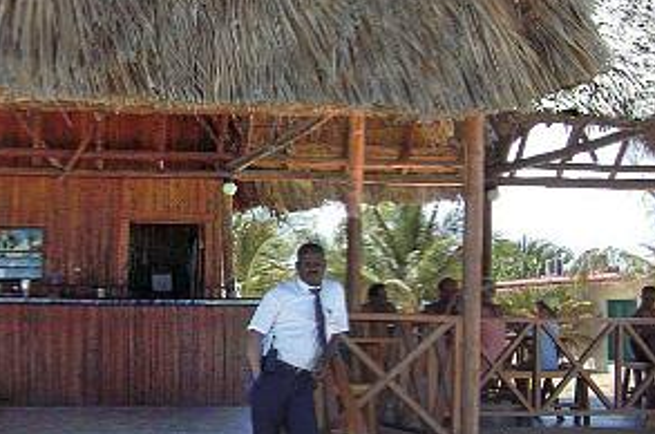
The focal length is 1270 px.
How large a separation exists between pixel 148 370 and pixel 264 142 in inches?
90.6

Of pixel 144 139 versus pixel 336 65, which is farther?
pixel 144 139

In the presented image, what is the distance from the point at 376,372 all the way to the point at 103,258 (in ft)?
16.4

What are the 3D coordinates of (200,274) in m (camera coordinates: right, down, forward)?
(-1.23, 0.55, 12.24)

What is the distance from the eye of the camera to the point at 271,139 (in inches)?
420

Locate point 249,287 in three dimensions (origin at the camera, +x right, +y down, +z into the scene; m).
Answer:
(-1.37, 1.23, 22.19)

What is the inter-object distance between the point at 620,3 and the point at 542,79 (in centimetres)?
379

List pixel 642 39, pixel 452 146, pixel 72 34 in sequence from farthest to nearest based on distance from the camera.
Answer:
1. pixel 642 39
2. pixel 452 146
3. pixel 72 34

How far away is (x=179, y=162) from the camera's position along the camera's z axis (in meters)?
12.2

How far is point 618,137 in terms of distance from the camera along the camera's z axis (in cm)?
1110

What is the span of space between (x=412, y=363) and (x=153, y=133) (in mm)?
5092

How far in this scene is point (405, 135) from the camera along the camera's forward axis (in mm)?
11839

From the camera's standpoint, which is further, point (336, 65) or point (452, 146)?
point (452, 146)

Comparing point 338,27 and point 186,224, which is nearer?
point 338,27

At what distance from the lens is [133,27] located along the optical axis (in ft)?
23.0

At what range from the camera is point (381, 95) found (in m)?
7.28

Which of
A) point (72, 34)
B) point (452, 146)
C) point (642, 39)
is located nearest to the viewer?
point (72, 34)

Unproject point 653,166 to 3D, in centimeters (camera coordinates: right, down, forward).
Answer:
(301, -46, 1218)

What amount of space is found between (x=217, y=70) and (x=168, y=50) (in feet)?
0.97

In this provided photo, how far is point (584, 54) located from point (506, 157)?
14.9ft

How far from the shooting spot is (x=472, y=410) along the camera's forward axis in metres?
7.84

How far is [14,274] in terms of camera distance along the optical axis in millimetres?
11781

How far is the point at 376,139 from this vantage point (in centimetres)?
1242
